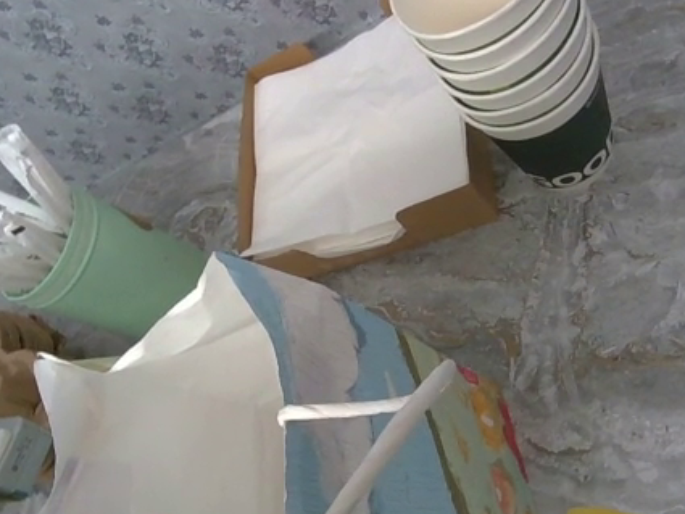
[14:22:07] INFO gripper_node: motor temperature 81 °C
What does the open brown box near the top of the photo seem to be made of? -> It seems to be made of cardboard.
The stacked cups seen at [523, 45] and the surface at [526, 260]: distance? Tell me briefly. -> 177 mm
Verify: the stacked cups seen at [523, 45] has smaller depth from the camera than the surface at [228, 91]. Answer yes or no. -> Yes
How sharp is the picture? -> It is somewhat soft and lacks fine detail, but the main objects are still easy to make out.
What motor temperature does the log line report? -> 81 °C
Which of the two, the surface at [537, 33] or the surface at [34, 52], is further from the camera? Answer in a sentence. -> The surface at [34, 52] is the farther one.
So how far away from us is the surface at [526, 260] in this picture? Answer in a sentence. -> It's about 446 mm away.
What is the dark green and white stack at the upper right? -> It is a stack of disposable cups nested inside each other.
